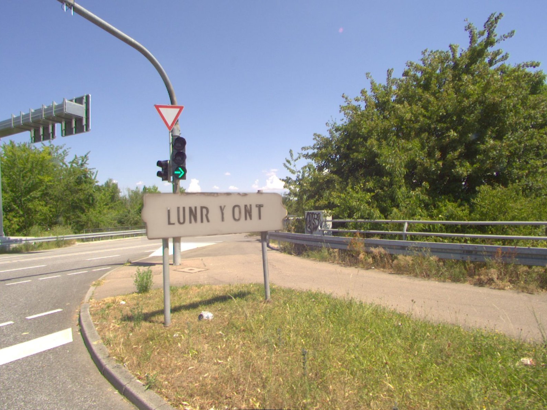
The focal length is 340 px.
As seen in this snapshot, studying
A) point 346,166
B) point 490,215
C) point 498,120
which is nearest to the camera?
point 490,215

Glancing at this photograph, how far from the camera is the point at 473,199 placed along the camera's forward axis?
8.92 m

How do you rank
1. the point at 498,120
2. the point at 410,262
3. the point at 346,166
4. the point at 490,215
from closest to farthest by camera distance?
the point at 410,262, the point at 490,215, the point at 498,120, the point at 346,166

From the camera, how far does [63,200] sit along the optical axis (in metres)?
30.8

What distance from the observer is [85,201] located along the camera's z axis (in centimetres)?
3347

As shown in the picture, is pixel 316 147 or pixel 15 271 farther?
pixel 316 147

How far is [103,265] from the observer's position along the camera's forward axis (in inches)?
400

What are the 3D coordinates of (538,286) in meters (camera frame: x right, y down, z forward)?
(4.27, 1.26, 5.51)

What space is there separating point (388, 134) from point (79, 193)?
31.1 m

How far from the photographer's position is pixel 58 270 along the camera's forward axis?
965 centimetres

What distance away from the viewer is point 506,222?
25.7 feet

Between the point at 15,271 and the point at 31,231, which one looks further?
the point at 31,231

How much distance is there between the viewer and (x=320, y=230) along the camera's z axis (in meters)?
9.83

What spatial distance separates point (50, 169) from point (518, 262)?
3750 centimetres

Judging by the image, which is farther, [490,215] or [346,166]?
[346,166]

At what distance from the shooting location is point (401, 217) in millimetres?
7802

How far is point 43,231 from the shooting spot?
2860 centimetres

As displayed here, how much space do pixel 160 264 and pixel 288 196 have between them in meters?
10.5

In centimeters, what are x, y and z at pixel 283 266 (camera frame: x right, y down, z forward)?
(24, 149, 846)

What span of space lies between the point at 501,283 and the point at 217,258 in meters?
7.22

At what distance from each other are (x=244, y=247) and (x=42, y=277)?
7.31 meters

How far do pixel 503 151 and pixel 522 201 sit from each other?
48.0 inches

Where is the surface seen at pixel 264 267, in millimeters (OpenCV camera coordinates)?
(-236, 1513, 8470)
